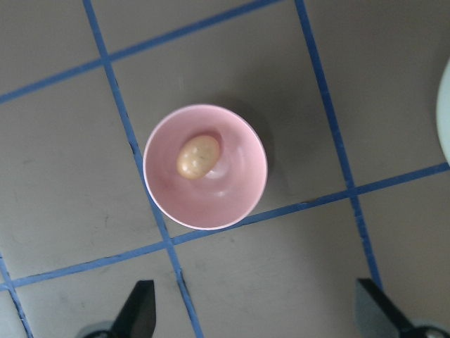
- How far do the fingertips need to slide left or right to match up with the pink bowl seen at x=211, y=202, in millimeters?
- 30 mm left
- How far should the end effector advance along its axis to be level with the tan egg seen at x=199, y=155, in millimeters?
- 225 mm
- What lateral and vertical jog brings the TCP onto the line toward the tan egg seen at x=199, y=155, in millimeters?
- 45 mm left, 51 mm up
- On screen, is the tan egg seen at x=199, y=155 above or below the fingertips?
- above
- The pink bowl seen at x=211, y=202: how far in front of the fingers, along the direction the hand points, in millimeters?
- 228 mm
